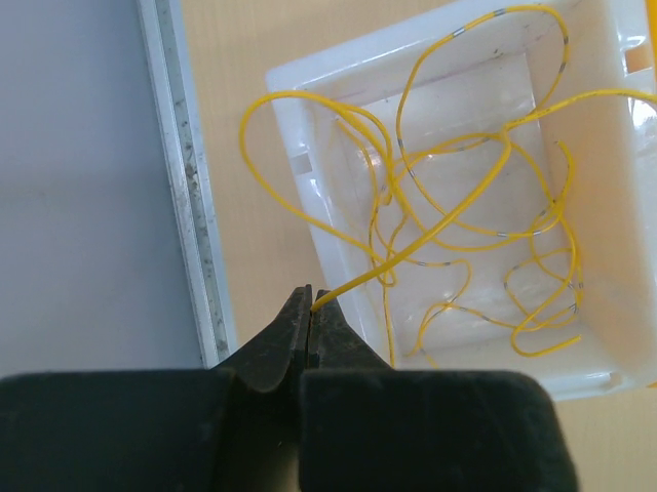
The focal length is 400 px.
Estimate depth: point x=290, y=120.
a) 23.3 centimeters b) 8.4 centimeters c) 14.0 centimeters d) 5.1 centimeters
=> c)
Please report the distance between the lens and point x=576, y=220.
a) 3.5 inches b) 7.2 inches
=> b)
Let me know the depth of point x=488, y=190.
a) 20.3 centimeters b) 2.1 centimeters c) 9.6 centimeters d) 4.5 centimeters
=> a)
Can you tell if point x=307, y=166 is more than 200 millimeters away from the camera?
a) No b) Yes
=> a)
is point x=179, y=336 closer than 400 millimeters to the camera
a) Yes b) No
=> a)
